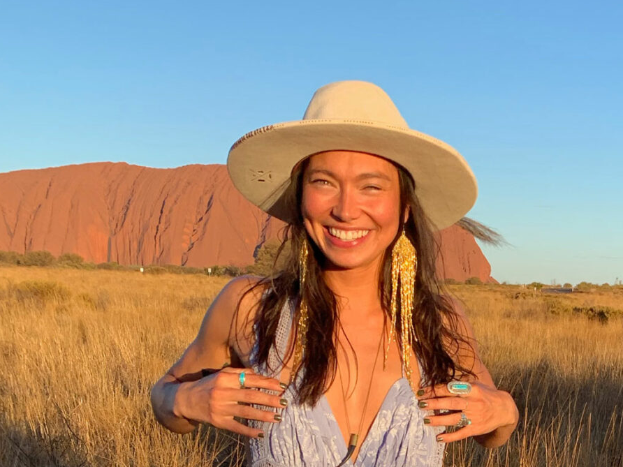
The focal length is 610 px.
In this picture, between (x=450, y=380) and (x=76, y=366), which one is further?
(x=76, y=366)

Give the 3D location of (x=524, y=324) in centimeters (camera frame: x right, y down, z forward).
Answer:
(404, 172, 1134)

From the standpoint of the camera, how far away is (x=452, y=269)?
5854mm

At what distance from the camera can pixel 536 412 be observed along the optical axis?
489 cm

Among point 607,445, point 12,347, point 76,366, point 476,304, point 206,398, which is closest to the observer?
point 206,398

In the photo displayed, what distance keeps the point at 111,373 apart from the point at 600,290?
47.2m

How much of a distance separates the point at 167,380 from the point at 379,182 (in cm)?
90

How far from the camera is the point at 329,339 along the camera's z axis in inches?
73.3

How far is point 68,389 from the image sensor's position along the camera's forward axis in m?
5.23

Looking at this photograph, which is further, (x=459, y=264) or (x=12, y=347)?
(x=12, y=347)

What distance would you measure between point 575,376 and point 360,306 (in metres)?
4.99

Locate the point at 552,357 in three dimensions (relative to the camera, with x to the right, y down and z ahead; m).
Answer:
(2.93, 1.51, 7.28)

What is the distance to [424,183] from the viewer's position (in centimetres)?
200

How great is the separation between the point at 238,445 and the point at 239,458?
0.40ft

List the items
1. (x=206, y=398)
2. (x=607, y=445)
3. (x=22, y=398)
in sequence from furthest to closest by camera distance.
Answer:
(x=22, y=398) > (x=607, y=445) > (x=206, y=398)

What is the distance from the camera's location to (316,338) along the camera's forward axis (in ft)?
6.11

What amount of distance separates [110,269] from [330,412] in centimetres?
4549

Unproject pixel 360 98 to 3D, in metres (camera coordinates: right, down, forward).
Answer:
(0.15, -0.40, 1.79)

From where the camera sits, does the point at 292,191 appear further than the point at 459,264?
No

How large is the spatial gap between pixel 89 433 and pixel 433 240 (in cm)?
302

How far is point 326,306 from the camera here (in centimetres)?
191

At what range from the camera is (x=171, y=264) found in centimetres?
8110

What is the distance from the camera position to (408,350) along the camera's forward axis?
187cm
